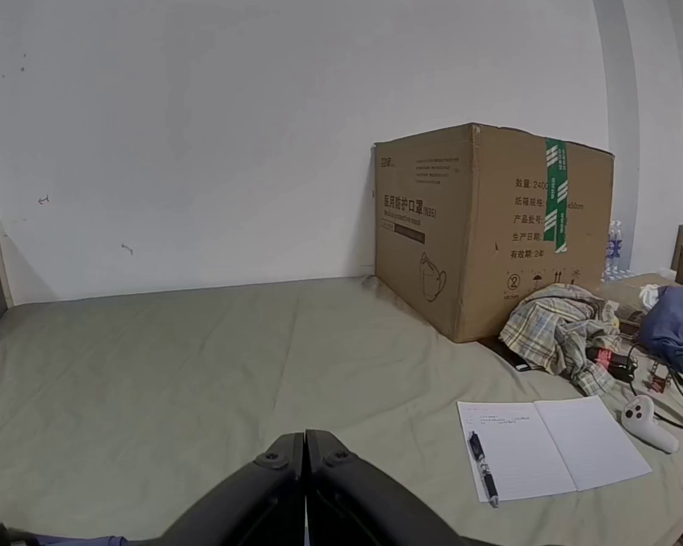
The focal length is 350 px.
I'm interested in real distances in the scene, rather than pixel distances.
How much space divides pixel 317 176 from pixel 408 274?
0.485 m

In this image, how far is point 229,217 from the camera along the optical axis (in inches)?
46.34

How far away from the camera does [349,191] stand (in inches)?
49.70

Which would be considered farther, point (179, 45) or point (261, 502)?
point (179, 45)

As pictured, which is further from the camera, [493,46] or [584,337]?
[493,46]

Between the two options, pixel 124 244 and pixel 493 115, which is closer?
pixel 124 244

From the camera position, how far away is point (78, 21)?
81.4 centimetres

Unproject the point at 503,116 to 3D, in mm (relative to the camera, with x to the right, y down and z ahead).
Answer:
(700, -664, 1296)

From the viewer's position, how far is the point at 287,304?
102.9 centimetres

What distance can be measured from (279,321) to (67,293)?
913 mm

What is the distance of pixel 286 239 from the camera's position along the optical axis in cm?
125.0

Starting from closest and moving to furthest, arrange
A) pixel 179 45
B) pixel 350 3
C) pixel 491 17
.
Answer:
pixel 179 45 < pixel 350 3 < pixel 491 17

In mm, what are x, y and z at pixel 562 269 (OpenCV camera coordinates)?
(591, -14, 818)

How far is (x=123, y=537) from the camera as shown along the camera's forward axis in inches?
10.55

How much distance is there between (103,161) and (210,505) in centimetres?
132.3

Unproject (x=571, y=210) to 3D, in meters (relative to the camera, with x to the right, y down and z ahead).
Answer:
(0.604, -0.167, 0.780)

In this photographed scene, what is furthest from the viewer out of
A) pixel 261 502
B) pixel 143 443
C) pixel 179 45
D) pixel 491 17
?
pixel 491 17

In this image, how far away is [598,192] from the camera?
794mm

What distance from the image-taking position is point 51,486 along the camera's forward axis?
305 millimetres

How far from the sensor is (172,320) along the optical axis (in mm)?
896

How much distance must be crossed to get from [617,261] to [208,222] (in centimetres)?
177.8

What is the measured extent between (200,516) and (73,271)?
141.1 cm

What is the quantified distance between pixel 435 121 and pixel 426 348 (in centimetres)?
91.3
